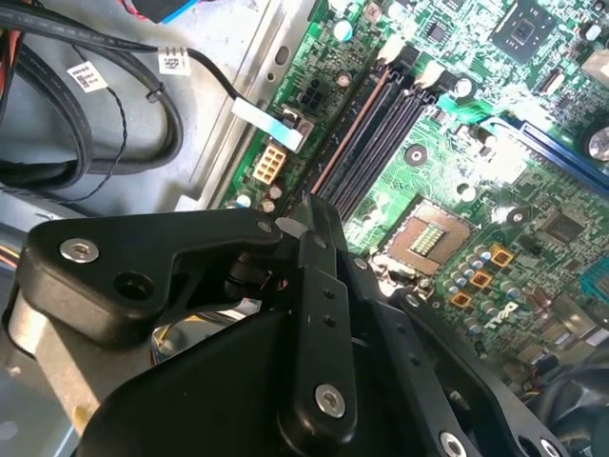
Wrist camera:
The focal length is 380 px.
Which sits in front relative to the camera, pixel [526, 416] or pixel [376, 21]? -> pixel [526, 416]
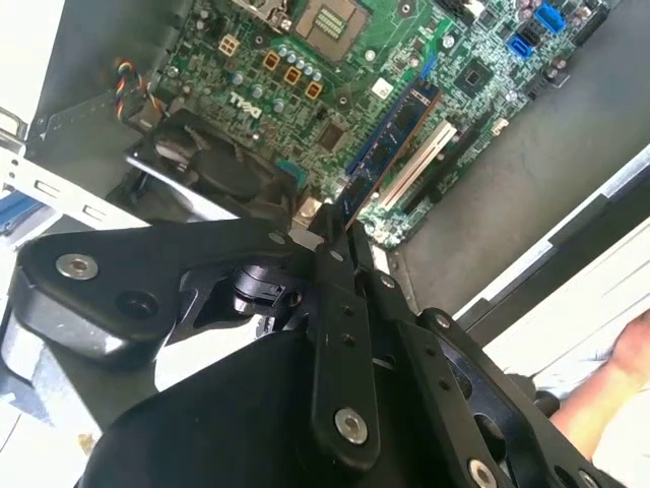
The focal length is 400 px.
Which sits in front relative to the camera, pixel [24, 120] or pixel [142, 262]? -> pixel [142, 262]
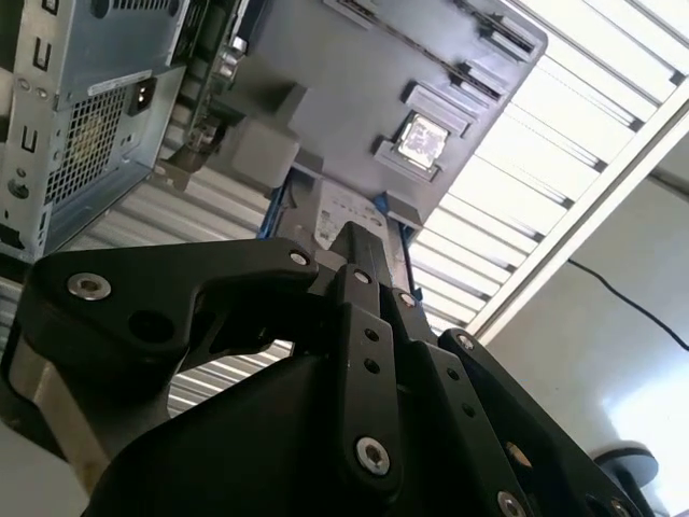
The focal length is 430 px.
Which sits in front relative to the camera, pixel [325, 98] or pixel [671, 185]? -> pixel [325, 98]
